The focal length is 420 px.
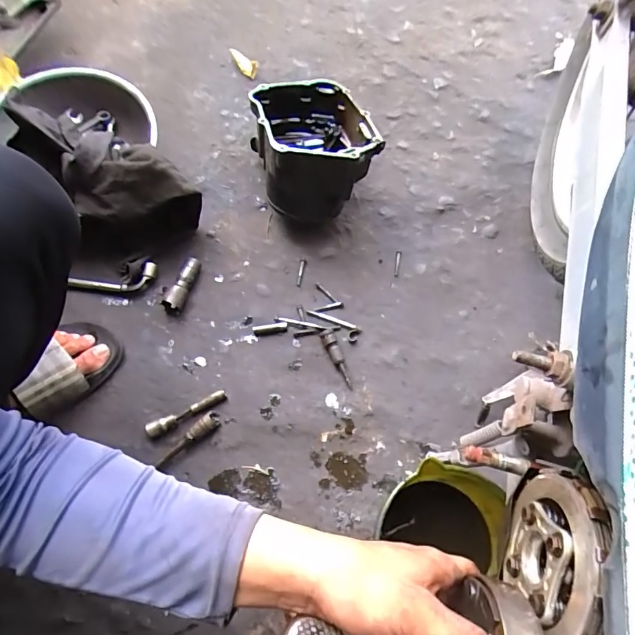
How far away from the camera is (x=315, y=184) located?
58.7 cm

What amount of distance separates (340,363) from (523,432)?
276 millimetres

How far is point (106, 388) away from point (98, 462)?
32.2 centimetres

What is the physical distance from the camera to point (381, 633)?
23.4 cm

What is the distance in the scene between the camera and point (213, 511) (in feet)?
0.928

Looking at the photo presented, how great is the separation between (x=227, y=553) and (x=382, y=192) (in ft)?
1.953

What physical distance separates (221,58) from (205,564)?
2.697ft

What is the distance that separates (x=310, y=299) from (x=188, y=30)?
57.6 cm

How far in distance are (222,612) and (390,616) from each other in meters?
0.114

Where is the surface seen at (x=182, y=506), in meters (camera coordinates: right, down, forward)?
(-0.091, 0.128, 0.285)

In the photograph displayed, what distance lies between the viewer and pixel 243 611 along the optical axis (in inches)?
20.21

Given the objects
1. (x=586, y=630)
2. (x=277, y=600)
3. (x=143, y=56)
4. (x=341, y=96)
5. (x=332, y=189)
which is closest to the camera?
(x=586, y=630)

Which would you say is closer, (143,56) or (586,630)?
(586,630)

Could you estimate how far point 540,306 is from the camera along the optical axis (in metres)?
0.632

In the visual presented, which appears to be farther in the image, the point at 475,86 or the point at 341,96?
the point at 475,86

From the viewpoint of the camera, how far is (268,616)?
0.515 meters

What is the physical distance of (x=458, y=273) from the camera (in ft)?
2.215

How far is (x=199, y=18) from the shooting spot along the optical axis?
812 mm

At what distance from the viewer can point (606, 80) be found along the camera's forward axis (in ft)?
1.252

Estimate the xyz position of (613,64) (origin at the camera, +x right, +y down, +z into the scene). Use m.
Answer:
(0.268, -0.230, 0.383)

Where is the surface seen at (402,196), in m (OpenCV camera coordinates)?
(0.143, -0.203, 0.712)

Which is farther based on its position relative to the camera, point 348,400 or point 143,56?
point 143,56

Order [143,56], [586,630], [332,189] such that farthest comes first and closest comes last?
[143,56] → [332,189] → [586,630]
